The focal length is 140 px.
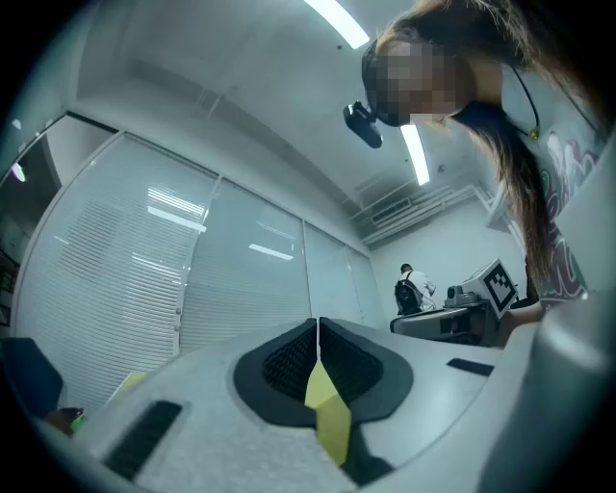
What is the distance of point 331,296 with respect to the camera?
167.7 cm

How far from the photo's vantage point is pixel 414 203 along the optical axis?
2.49 metres

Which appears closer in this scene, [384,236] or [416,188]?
[416,188]

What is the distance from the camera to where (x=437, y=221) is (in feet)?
8.31

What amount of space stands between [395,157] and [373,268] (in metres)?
2.32

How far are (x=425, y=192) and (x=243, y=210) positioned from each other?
317.2 centimetres

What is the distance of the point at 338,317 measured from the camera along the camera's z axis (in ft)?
5.27

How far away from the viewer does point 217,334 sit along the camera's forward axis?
0.72 meters

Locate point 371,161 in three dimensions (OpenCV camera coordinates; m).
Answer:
(0.994, -1.447, 2.148)

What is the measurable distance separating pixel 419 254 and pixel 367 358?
3373 millimetres

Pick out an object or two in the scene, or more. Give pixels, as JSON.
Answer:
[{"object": "person", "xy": [415, 290]}]

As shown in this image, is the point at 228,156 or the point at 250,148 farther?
the point at 250,148

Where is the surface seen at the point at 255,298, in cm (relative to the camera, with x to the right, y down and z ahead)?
(-42.3, 38.3, 101.8)

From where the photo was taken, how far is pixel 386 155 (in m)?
2.04

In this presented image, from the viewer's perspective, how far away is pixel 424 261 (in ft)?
8.19

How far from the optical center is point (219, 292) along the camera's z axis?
0.85m

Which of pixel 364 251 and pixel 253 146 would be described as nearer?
pixel 253 146

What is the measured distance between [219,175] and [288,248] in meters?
0.99
